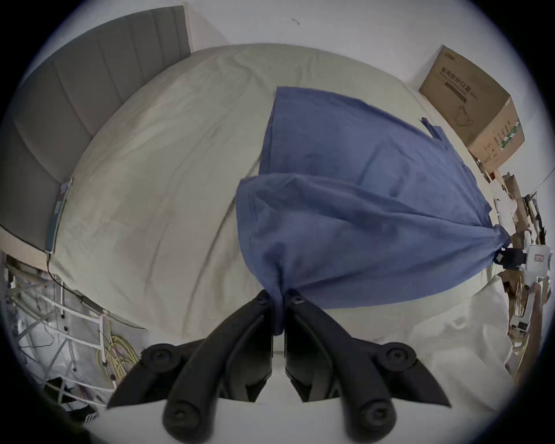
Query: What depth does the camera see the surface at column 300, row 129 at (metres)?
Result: Around 0.211 meters
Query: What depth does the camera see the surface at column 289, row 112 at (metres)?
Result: Around 0.223 meters
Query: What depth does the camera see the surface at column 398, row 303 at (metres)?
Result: Around 0.145 meters
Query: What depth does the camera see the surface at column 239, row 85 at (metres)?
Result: Around 0.258 meters
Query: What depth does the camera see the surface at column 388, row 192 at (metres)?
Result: Around 0.187 meters
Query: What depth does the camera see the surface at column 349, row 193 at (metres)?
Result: Around 0.179 meters
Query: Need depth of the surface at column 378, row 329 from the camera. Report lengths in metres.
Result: Around 0.133 meters
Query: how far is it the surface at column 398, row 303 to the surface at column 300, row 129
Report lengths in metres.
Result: Around 0.263 meters
